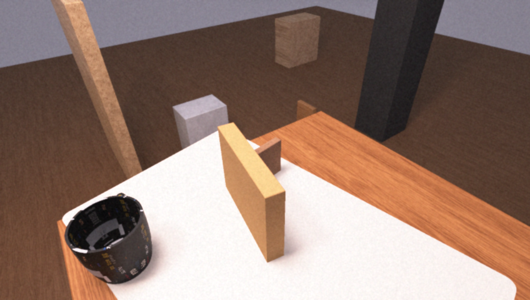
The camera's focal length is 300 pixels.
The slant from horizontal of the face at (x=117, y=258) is 88°.
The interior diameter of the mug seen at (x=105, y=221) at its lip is 85mm.
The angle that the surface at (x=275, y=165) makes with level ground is 90°.
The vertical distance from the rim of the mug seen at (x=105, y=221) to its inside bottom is 77mm.
